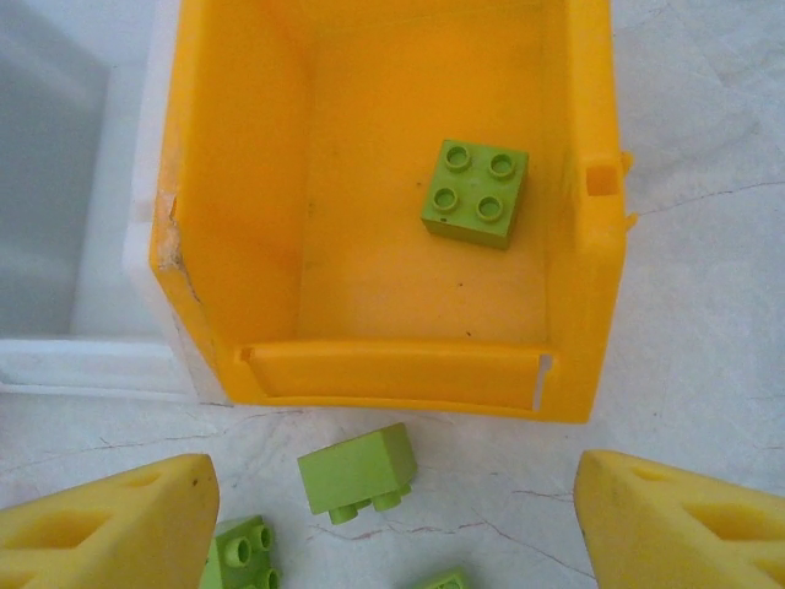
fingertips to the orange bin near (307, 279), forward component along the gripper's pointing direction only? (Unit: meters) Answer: Roughly 0.116 meters.
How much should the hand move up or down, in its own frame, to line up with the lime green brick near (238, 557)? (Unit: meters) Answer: Move 0.082 meters down.
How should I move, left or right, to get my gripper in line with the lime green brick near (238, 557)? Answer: Left for the lime green brick near (238, 557).
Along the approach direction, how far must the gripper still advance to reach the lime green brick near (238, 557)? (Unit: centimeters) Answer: 4.0 centimeters.
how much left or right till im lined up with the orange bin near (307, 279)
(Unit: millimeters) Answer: That's 35 millimeters to the left.
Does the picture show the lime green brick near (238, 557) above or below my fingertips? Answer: In the picture, the lime green brick near (238, 557) is below the fingertips.
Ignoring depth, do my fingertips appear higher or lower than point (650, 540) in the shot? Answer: In the shot, the fingertips appear higher than point (650, 540).
